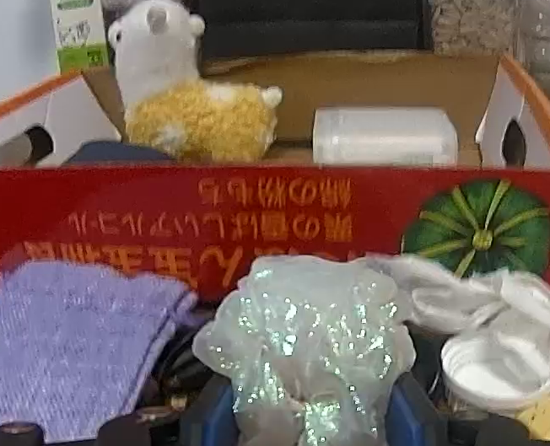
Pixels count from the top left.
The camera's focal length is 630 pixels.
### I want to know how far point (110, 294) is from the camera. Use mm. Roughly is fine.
about 247 mm

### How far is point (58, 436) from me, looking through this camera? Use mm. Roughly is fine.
about 181 mm

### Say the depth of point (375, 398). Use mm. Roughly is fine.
about 127 mm

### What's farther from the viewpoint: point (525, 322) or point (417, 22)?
point (417, 22)

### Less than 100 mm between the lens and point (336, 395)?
no

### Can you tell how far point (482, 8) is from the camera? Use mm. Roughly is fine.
about 627 mm

